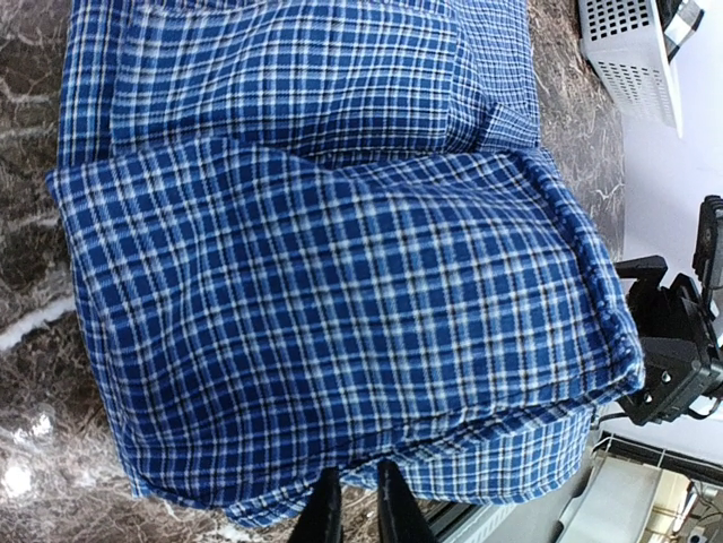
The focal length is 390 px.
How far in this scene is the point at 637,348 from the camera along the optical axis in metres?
0.07

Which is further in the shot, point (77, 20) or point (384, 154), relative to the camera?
point (384, 154)

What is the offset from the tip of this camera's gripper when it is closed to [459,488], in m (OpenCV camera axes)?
(0.032, 0.014, 0.015)

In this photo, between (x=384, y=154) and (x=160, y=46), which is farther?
(x=384, y=154)

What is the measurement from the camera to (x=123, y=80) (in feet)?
0.23

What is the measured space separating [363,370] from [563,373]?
0.156ft

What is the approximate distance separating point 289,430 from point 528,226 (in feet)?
0.25

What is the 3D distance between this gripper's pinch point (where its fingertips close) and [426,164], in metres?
0.09

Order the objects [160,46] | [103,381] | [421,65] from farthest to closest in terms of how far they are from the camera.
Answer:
[421,65]
[103,381]
[160,46]

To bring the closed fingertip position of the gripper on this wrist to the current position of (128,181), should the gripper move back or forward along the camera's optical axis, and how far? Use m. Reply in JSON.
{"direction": "back", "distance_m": 0.018}

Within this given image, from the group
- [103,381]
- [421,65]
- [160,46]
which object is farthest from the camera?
[421,65]

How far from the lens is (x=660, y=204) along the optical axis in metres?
0.53

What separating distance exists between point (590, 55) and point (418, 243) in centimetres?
44.8

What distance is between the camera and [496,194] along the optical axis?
9.3cm

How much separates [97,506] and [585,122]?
0.51 meters

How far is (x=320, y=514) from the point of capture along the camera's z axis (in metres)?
0.07

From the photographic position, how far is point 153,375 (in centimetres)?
7.7

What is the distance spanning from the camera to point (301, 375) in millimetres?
92

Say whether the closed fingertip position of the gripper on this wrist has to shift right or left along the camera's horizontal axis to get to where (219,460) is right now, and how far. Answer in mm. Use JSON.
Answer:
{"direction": "left", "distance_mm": 37}

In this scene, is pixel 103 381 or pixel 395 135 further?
pixel 395 135

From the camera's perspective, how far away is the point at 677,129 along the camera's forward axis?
0.38 m

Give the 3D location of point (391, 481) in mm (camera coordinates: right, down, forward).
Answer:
(9, 47, 79)

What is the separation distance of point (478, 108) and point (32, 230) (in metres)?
0.19

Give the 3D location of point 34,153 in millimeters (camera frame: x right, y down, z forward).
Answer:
(-95, -36, 85)

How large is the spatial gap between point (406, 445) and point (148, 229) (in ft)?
0.27

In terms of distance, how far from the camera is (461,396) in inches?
3.33

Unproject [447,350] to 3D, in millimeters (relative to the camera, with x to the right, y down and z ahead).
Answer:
(21, 17, 83)
